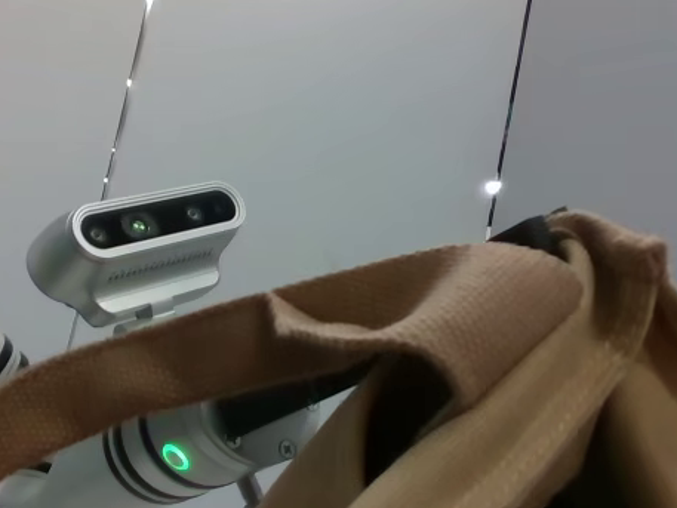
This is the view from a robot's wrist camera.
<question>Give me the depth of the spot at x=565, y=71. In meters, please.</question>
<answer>About 0.92 m from the camera.</answer>
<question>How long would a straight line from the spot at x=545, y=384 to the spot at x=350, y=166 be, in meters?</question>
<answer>roughly 0.71 m</answer>
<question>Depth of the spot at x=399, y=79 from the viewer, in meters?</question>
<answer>I'd say 0.94 m.</answer>
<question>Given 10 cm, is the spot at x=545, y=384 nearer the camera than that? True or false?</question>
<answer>false</answer>
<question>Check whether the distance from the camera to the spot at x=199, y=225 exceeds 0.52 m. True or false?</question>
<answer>false</answer>
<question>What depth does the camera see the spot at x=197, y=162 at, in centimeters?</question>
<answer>It's about 85 cm away.</answer>
